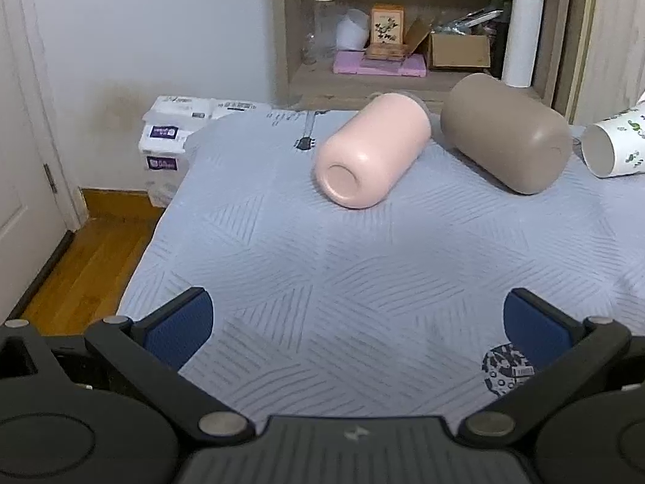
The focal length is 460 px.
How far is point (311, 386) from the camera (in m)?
0.219
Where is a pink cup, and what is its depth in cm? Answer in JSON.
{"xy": [363, 160], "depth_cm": 32.2}
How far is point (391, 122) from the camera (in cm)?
35.5
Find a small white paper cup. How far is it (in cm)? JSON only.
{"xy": [627, 143], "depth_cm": 36.7}
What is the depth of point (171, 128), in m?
0.927
